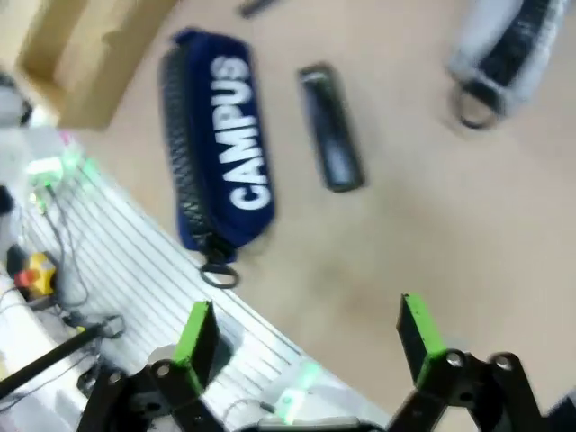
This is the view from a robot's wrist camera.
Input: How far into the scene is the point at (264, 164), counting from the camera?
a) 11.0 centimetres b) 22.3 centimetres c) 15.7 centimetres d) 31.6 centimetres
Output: d
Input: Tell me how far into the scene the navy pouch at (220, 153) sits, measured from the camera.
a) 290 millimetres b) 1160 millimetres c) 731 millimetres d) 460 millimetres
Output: a
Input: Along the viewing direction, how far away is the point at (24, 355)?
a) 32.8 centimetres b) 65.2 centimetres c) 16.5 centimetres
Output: b
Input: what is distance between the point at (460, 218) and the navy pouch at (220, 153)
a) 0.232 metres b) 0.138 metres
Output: a
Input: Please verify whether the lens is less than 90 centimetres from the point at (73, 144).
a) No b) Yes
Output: b
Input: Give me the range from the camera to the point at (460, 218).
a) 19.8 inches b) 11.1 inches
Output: b
